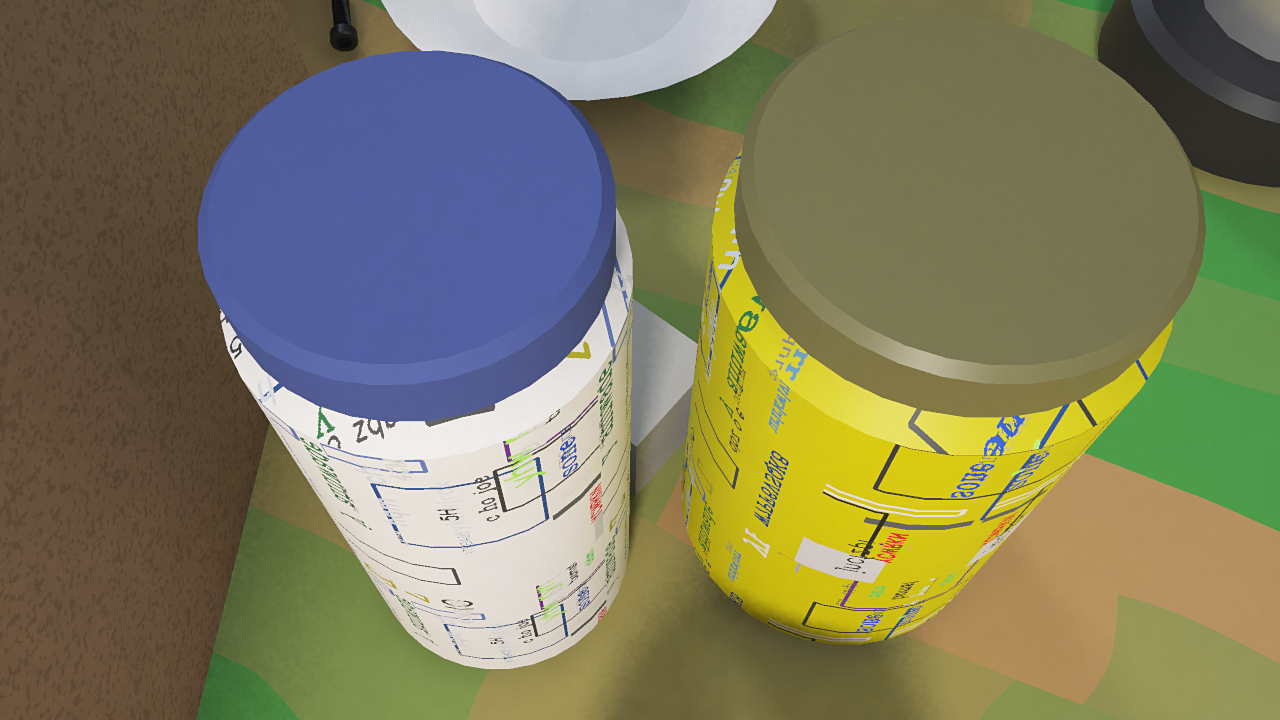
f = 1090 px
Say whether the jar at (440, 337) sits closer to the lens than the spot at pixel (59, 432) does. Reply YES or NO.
YES

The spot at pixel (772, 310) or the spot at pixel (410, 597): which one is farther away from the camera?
the spot at pixel (410, 597)

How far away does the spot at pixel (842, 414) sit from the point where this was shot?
6.8 in

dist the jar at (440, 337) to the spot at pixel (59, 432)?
3.8 in

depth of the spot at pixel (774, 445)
7.7 in

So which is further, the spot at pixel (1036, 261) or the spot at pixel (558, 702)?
the spot at pixel (558, 702)

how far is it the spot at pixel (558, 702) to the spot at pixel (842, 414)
5.2 in

